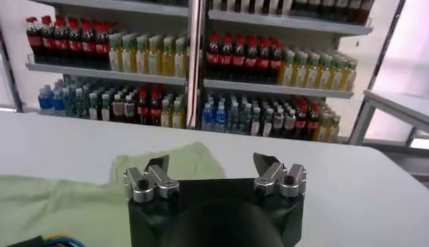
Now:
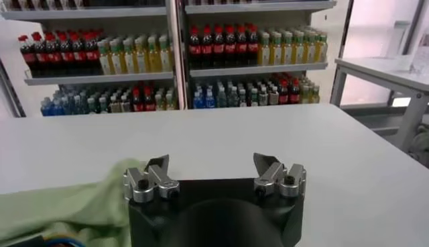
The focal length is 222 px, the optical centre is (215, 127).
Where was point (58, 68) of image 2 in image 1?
[64, 57]
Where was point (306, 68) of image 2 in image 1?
[328, 94]
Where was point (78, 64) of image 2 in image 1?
[85, 55]
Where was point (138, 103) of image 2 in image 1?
[143, 106]
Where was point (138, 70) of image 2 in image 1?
[148, 70]
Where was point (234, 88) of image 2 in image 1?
[249, 105]
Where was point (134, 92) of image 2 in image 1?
[140, 94]
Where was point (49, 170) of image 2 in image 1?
out of view
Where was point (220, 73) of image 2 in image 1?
[235, 87]
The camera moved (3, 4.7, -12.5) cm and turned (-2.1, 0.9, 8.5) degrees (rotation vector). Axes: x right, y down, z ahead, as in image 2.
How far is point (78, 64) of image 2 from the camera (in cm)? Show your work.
Match in image 1: (85, 55)
Lens distortion: small
With the camera's turn undone = (85, 55) rotated by (2.1, -0.9, -8.5) degrees = (69, 66)
Disparity in x = 69 - 78 = -9 px, too small to triangulate
Depth by eye: about 133.0 cm
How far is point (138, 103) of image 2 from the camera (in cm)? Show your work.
Match in image 1: (143, 106)
Lens distortion: small
With the camera's turn undone = (143, 106) rotated by (2.1, -0.9, -8.5) degrees = (136, 109)
Disparity in y = 109 - 103 = 6 px, too small to triangulate
Depth by eye: about 143.9 cm
